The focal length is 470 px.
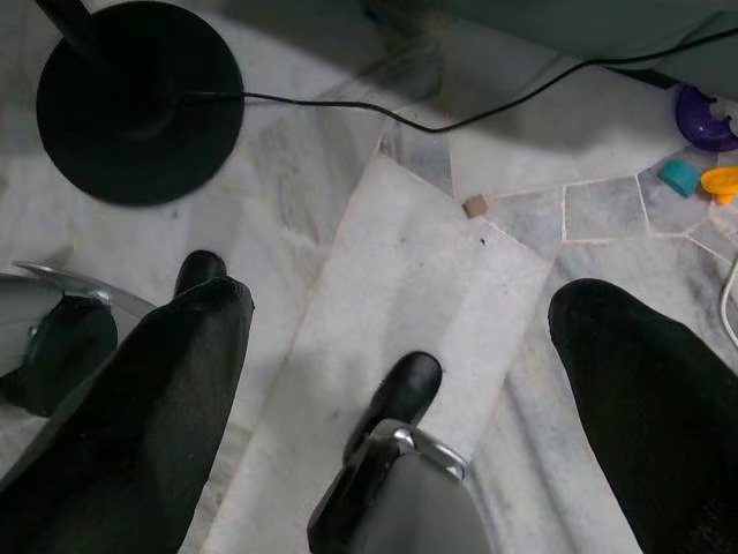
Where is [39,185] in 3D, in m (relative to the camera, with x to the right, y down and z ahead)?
(-0.489, -0.132, 0.689)

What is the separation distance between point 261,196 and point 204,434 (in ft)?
2.059

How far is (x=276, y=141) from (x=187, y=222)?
17.5 cm

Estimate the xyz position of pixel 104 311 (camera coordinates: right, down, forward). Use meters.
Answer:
(-0.202, 0.028, 0.354)

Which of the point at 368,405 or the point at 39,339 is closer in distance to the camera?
the point at 39,339

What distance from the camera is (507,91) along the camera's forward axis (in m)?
0.657

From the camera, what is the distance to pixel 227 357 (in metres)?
0.086

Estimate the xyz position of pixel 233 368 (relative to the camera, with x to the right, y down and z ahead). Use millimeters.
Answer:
(-26, 18, 90)

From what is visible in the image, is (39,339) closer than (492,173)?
Yes

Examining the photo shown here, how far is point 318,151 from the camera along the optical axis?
67.3 cm

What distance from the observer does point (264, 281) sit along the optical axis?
667 millimetres

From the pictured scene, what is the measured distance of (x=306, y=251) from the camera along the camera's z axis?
0.667 m

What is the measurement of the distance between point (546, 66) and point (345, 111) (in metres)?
0.291

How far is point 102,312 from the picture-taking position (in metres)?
0.350

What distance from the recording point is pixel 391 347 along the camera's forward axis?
2.135ft

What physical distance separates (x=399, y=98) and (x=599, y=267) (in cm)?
36.8

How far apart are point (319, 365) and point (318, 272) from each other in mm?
130

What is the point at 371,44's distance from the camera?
67.4cm

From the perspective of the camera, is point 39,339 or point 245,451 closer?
point 39,339

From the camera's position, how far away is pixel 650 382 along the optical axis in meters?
0.070

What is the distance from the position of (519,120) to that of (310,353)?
442 mm
